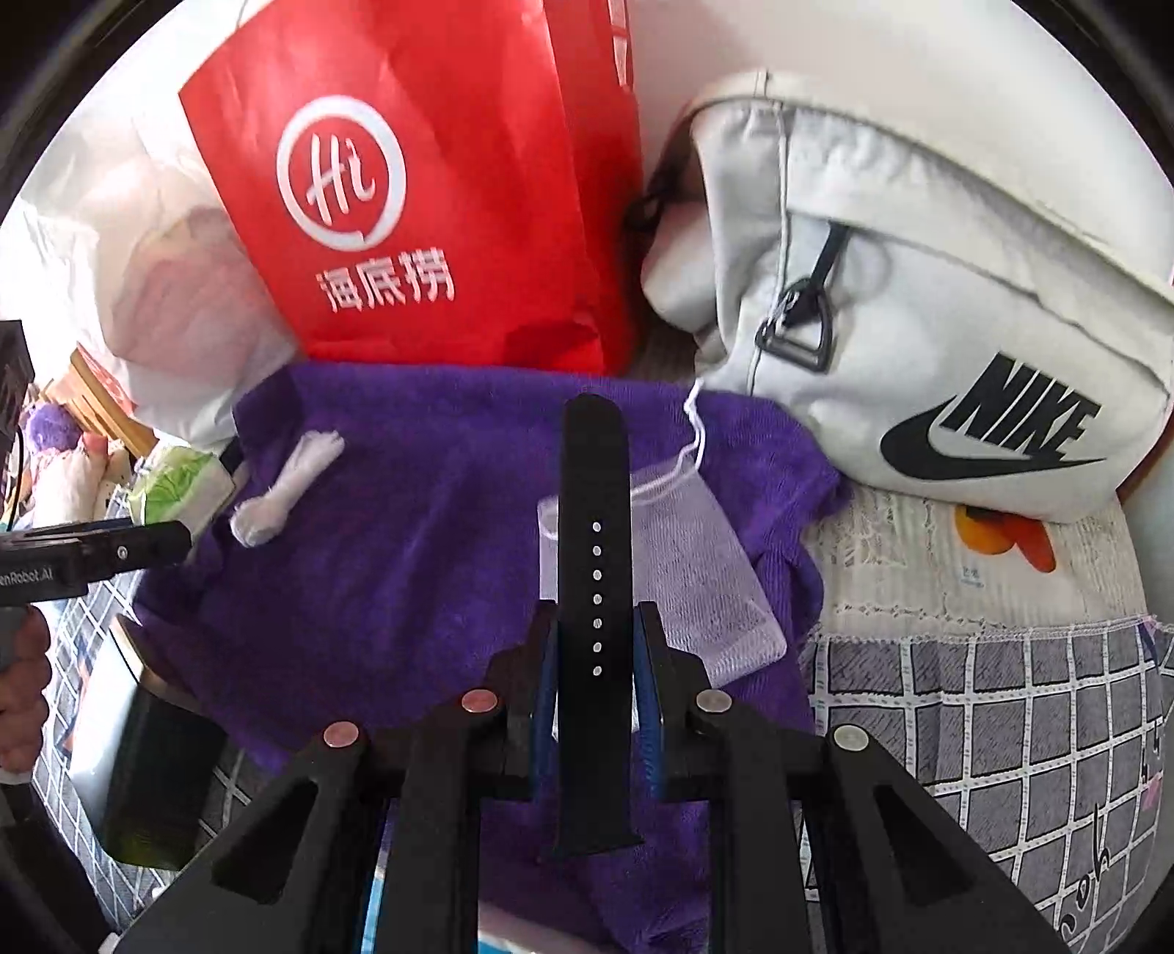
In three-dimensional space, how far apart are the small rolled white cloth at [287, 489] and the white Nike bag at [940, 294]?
333 mm.
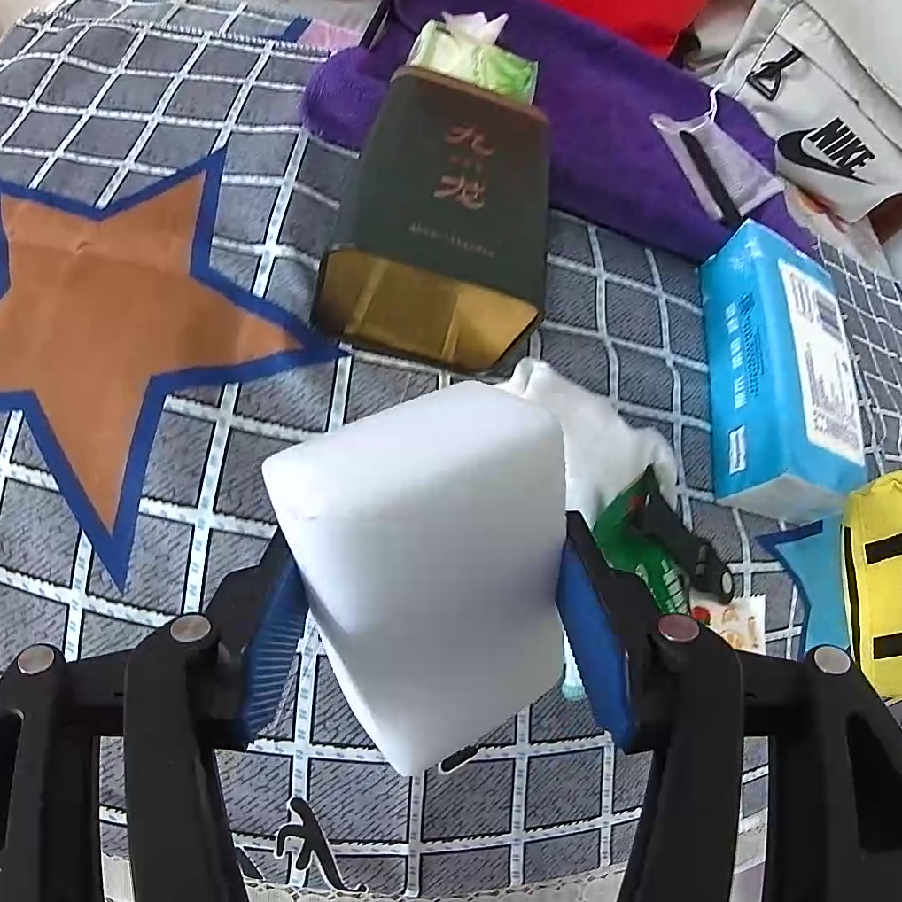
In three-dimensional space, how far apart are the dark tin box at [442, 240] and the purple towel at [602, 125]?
245 mm.
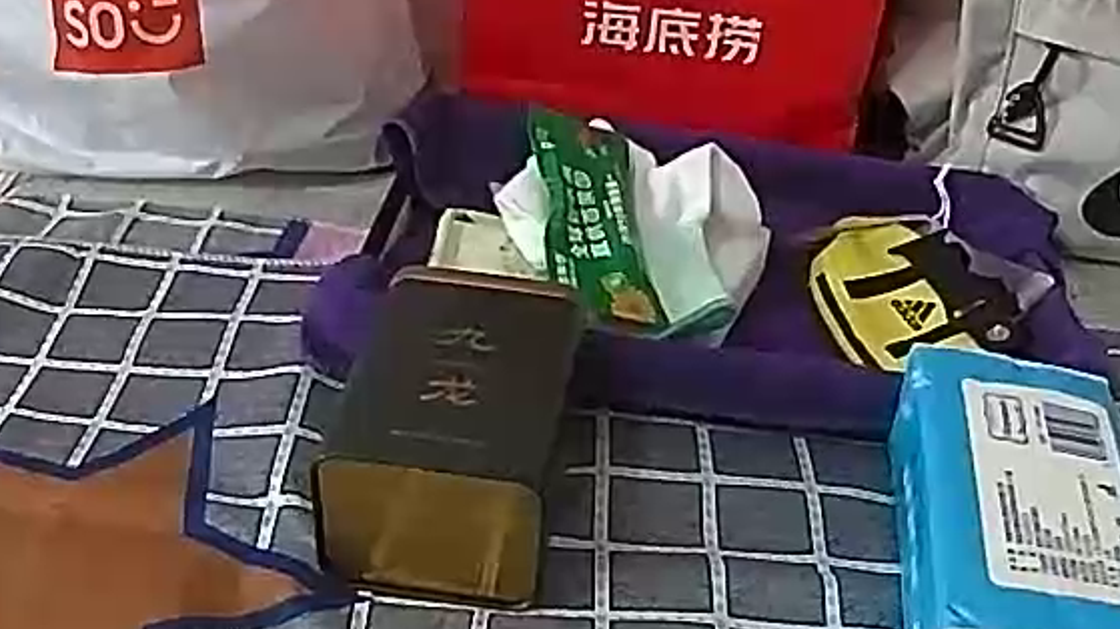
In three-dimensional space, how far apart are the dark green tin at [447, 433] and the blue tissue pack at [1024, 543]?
201 mm.
